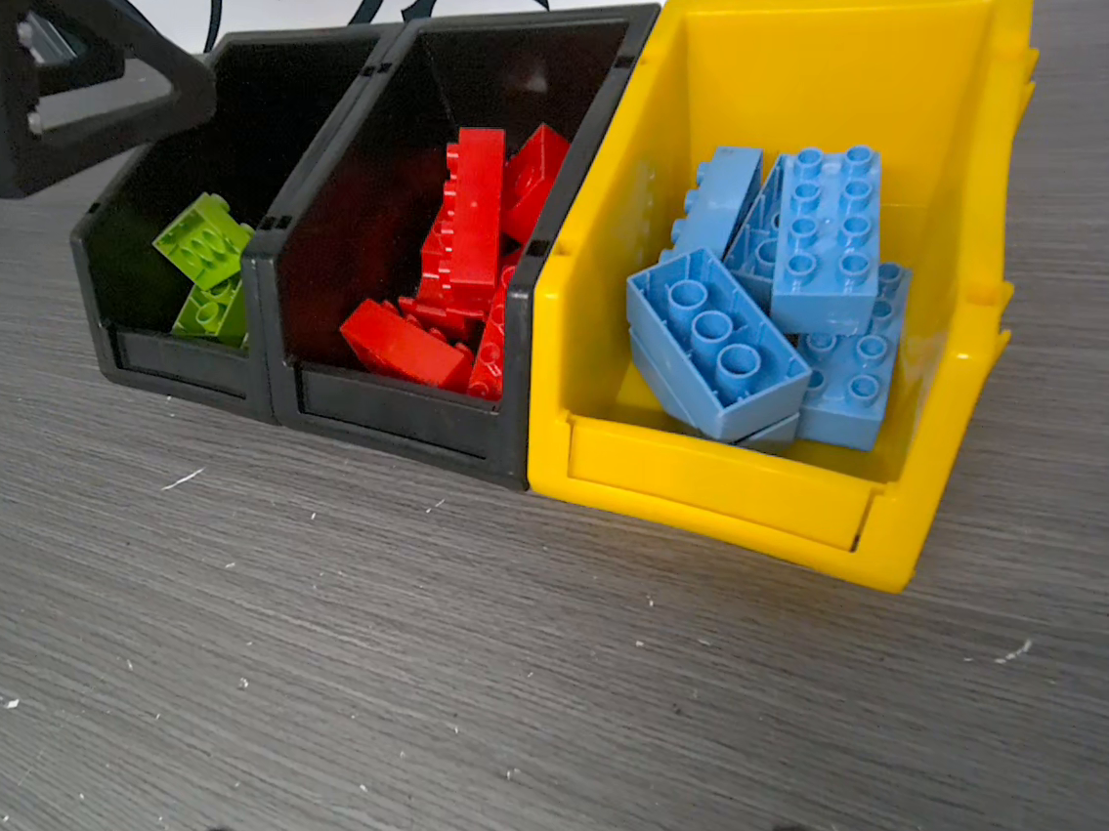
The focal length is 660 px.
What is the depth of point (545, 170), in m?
0.273
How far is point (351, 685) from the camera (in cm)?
25.1
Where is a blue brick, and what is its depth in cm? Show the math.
Position in the image: (720, 364)
Edges: (640, 272), (770, 426)
Size in the image = √((770 - 640)² + (426 - 272)²) = 202 px
Physical size ≈ 6.6 cm
Distance from the camera = focal length × physical size / size in the image = 660 × 6.6 / 202 = 21.6 cm
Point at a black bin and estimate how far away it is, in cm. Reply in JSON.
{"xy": [519, 71], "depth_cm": 28.2}
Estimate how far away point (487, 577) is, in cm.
25.6
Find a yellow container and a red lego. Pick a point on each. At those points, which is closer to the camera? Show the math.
Yellow container: pixel (896, 71), depth ≈ 22.7 cm
Red lego: pixel (532, 173), depth ≈ 27.5 cm
Compare the depths: 22.7 < 27.5
Closer: yellow container
